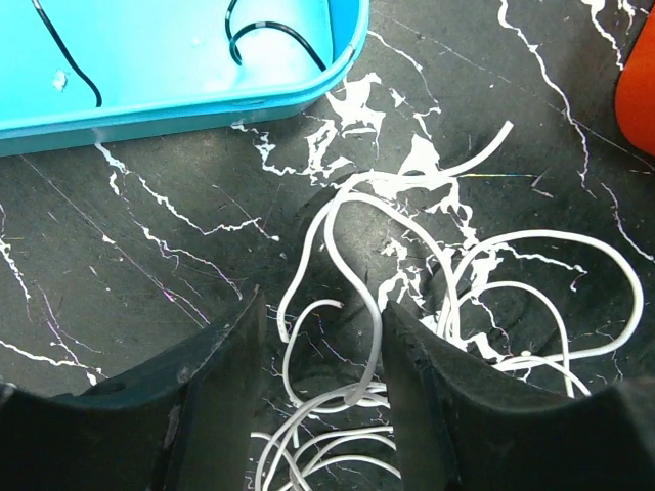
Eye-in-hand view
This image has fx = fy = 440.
Estimate how far pixel (310, 27) lies from pixel (1, 106) in the physical scene.
A) 103 millimeters B) 153 millimeters C) 46 millimeters D) 69 millimeters
Answer: A) 103 millimeters
Is it pixel (138, 153) or pixel (593, 199) that's farther from the camera?
A) pixel (593, 199) B) pixel (138, 153)
Answer: A) pixel (593, 199)
Depth-wise, which is further back, pixel (1, 106) or pixel (530, 139)?
A) pixel (1, 106) B) pixel (530, 139)
Answer: B) pixel (530, 139)
Quick sanity check: pixel (369, 127) more than 200 millimeters out from the camera?
A) Yes B) No
Answer: B) No
